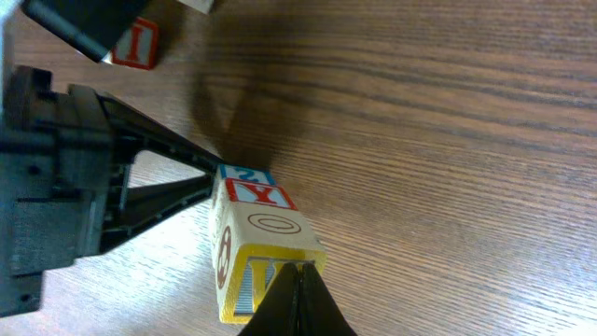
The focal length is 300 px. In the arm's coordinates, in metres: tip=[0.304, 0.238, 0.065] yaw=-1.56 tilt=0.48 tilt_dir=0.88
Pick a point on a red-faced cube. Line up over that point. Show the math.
Red-faced cube: pixel (133, 51)
Going straight down, the gripper lands at: (347, 215)
Error right in the picture ≈ -0.130 m
Error up in the picture ≈ 0.093 m
Picture right, in the arm's axes = (cos(yaw), sin(yaw)) = (cos(-1.56), sin(-1.56)) = (0.011, -1.000)
Picture up, in the arm's axes = (-sin(yaw), cos(yaw)) = (1.000, 0.011)
Move = error right × picture right + error up × picture up = -0.130 × (0.011, -1.000) + 0.093 × (1.000, 0.011) = (0.092, 0.131) m
New position = tip + move = (0.304, 0.238) + (0.092, 0.131) = (0.396, 0.369) m
Length of the move = √(0.092² + 0.131²) = 0.160 m
Lined up before moving (within 0.02 m)? 0.160 ≥ 0.02, so no
